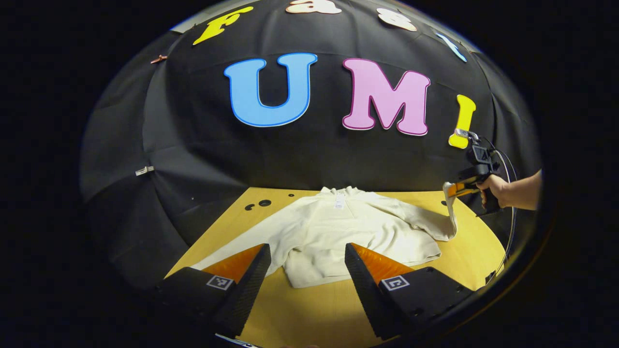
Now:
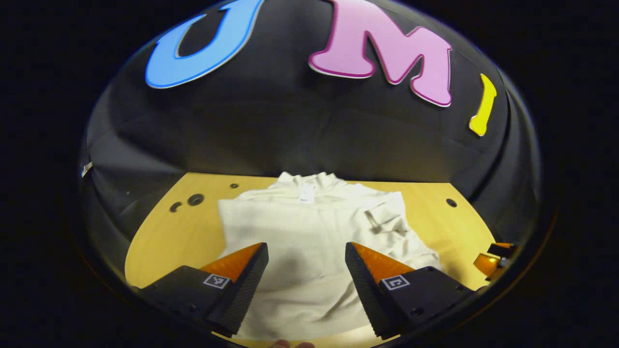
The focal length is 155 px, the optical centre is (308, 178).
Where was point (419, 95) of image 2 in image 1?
[403, 132]
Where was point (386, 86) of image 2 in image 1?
[382, 131]
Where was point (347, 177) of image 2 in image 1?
[367, 189]
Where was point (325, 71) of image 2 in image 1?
[350, 127]
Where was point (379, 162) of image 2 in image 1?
[385, 177]
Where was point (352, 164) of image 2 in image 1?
[368, 179]
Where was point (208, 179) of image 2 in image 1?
[270, 190]
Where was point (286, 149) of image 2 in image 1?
[328, 170]
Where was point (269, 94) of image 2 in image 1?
[320, 139]
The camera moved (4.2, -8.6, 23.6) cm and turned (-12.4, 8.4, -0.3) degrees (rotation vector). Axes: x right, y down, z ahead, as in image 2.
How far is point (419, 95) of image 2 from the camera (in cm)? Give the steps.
Same point in image 1: (403, 132)
Lens distortion: too large to triangulate
Depth ≈ 21.1 cm
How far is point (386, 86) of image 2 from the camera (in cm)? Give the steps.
Same point in image 1: (382, 131)
Lens distortion: too large to triangulate
Depth ≈ 21.0 cm
